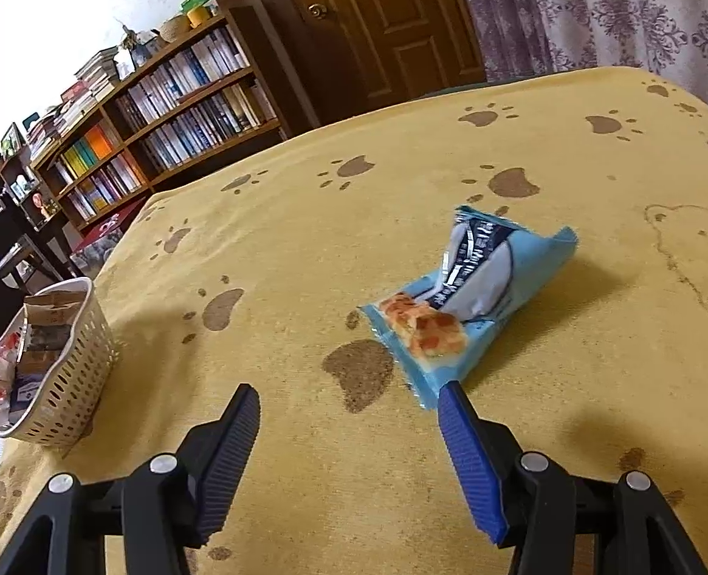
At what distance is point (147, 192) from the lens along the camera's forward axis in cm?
168.3

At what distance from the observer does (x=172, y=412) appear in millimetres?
222

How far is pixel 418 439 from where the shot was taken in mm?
158

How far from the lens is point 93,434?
227mm

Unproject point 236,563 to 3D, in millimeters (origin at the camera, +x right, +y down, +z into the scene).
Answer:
(-57, 133, 138)

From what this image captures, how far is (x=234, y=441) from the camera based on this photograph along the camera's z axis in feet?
0.296

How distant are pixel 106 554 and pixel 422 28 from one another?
168.8 cm

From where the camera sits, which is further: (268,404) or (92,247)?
(92,247)

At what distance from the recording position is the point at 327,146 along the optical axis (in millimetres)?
425

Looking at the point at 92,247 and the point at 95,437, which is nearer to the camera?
the point at 95,437

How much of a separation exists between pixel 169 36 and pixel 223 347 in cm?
151.8

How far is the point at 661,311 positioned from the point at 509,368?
91 millimetres

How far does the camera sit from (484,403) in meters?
0.157

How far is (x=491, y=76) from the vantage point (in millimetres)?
1138

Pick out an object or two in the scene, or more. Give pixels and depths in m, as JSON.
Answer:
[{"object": "white slotted basket", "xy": [72, 372], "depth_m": 0.217}, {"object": "light blue snack bag", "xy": [467, 300], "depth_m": 0.162}]

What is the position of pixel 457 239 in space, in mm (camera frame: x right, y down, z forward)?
(52, -24, 182)

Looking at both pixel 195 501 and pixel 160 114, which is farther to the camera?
pixel 160 114

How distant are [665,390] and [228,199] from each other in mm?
441
